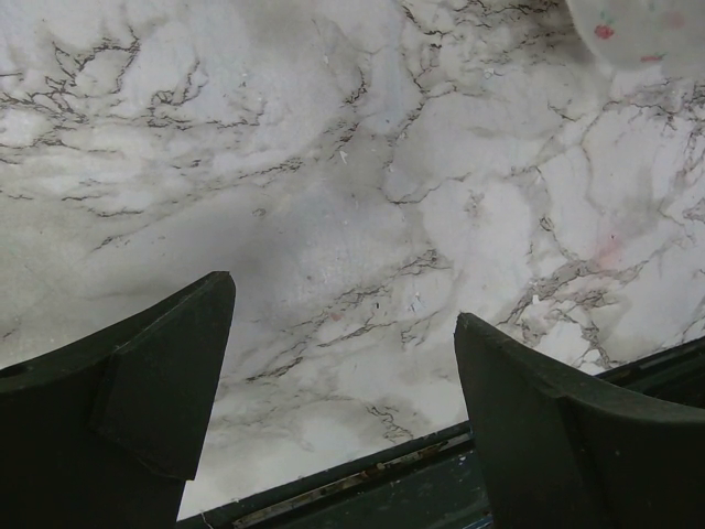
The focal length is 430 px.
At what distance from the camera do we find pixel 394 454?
0.267 meters

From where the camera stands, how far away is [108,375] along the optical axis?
8.2cm

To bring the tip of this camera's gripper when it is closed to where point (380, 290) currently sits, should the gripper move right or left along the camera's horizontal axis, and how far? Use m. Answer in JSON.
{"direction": "right", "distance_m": 0.020}

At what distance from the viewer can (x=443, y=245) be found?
253mm

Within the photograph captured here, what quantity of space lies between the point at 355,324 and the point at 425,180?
89 millimetres

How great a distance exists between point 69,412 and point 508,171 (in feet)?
0.831

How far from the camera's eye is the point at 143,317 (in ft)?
0.377

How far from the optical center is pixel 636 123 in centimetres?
30.1

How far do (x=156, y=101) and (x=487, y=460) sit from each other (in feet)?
0.602

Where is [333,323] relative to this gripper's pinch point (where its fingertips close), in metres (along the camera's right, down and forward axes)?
(-0.006, 0.010, 0.084)

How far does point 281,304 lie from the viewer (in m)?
0.219

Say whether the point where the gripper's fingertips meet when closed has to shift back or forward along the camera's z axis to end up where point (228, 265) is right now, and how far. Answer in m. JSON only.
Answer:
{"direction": "forward", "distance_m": 0.056}

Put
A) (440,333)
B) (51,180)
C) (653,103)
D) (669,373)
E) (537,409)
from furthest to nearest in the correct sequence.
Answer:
(669,373), (653,103), (440,333), (51,180), (537,409)

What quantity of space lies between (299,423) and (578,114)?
0.259 m

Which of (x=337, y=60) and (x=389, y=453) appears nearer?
(x=337, y=60)

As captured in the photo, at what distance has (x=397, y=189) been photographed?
0.235 meters

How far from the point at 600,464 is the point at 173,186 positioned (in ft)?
0.605

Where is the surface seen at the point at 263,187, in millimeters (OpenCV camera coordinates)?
(-44, -39, 206)

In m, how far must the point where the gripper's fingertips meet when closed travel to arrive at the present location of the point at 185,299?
0.050

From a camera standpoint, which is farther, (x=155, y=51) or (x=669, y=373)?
(x=669, y=373)

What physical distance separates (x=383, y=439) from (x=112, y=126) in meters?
0.217

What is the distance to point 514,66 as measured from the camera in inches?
9.92

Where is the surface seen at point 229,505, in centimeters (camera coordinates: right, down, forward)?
(-6.7, 12.6, 22.9)

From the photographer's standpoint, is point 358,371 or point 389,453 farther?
point 389,453

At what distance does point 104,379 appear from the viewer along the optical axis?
8.1cm

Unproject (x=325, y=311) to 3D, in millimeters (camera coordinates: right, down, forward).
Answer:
(-16, 22, 230)

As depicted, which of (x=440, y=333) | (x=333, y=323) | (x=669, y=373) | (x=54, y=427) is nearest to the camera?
(x=54, y=427)
